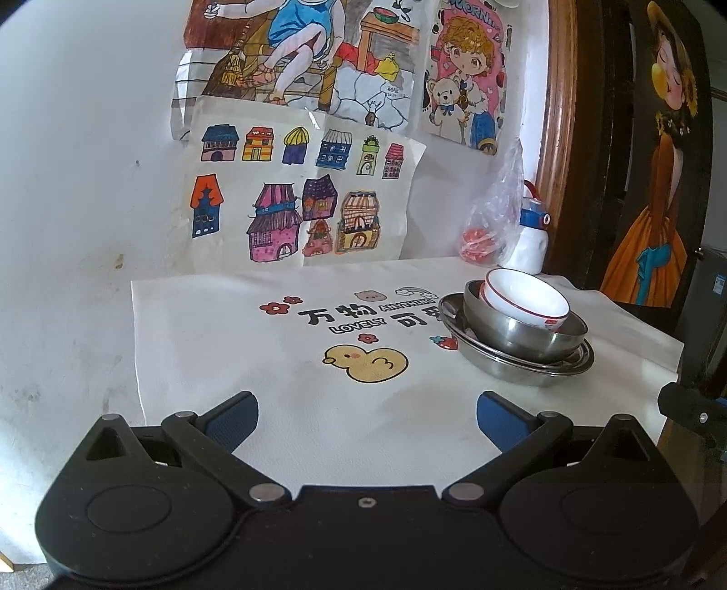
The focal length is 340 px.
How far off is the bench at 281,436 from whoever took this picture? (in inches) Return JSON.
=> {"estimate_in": 7.6}
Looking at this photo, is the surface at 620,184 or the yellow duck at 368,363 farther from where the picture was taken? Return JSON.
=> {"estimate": "surface at 620,184"}
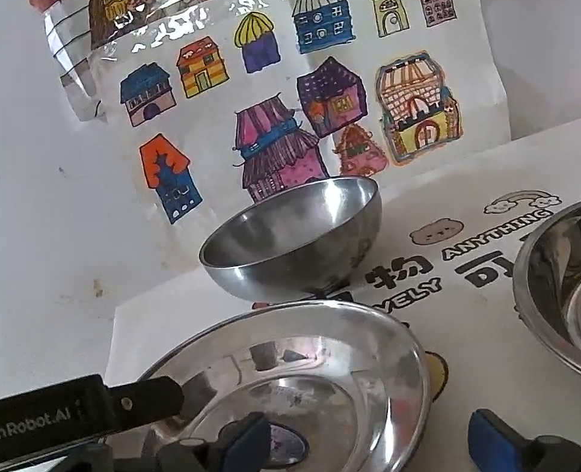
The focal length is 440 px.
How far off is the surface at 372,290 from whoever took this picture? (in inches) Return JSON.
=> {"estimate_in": 10.8}
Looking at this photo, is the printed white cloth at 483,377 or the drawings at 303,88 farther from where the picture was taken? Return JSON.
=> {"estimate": "drawings"}
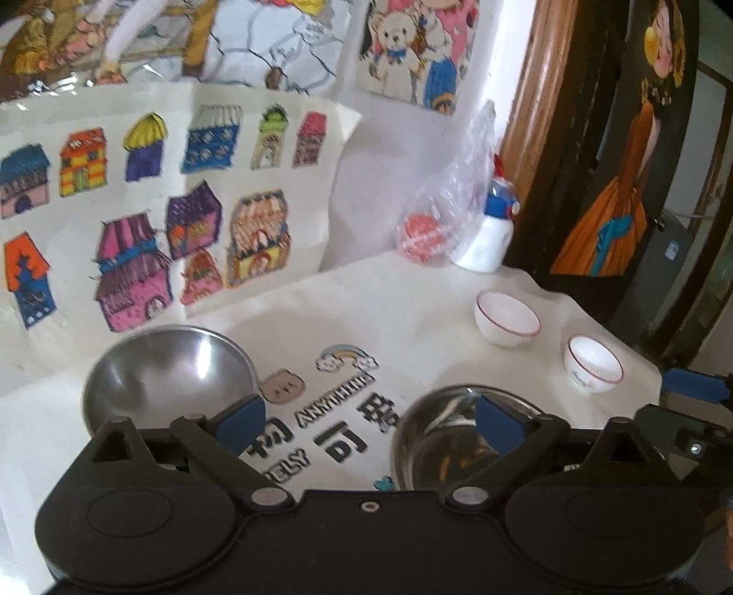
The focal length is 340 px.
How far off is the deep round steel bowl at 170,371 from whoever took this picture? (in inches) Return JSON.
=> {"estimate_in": 8.8}
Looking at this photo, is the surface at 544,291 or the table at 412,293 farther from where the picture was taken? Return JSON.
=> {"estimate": "surface at 544,291"}
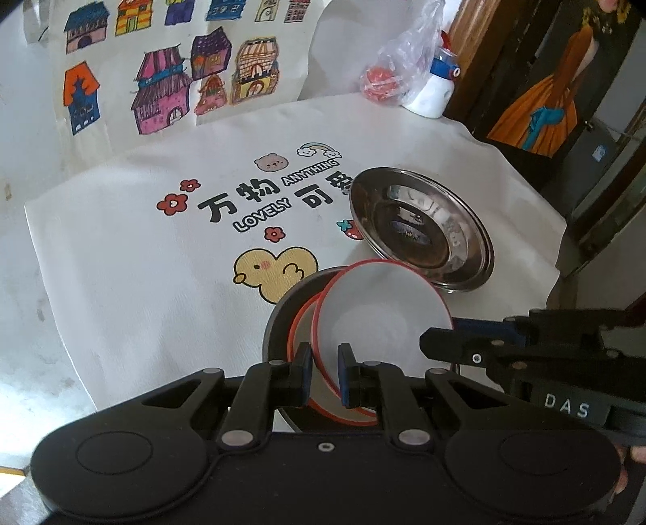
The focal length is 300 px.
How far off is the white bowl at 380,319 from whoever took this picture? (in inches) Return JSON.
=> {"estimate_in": 6.9}
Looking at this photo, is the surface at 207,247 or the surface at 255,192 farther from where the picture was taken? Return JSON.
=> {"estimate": "surface at 255,192"}
